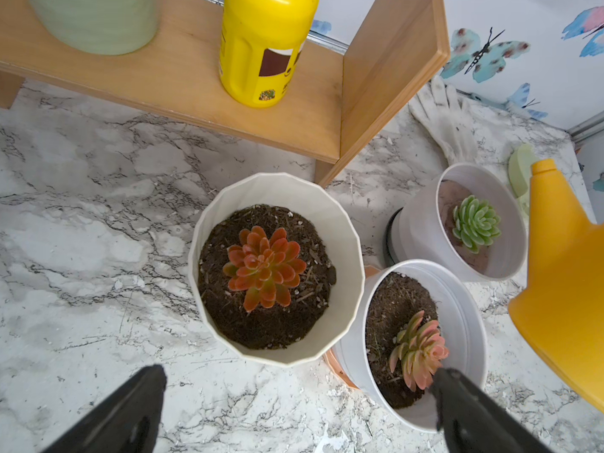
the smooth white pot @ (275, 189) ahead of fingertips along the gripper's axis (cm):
17.7
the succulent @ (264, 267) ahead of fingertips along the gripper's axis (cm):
12.2
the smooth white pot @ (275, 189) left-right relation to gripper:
left
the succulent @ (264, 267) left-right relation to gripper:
left
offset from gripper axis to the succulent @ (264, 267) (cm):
left 2.6 and down 4.4
